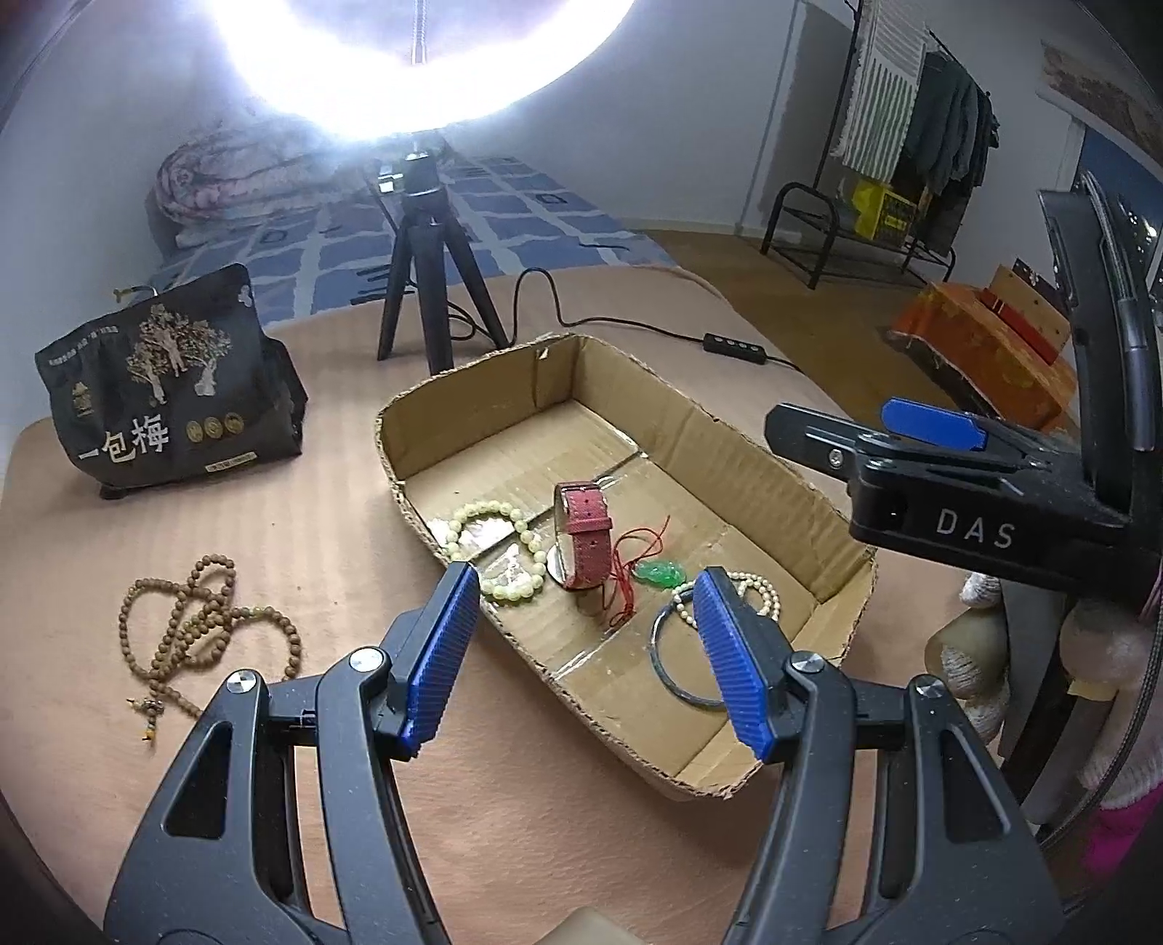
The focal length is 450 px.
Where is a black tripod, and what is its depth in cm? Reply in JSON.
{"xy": [429, 224], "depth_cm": 25.8}
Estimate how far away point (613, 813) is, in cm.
16.3
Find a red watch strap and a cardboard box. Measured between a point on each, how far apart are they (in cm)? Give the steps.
Red watch strap: pixel (583, 523), depth ~ 20.8 cm
Cardboard box: pixel (559, 408), depth ~ 34.5 cm
Difference in the image plane ~ 7.2 cm
Depth difference = 34.5 - 20.8 = 13.7 cm
Total distance = sqrt(difference in the image plane**2 + depth difference**2) = sqrt(7.2**2 + 13.7**2) = 15.5 cm
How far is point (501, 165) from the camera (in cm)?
111.5
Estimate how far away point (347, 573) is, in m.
0.233
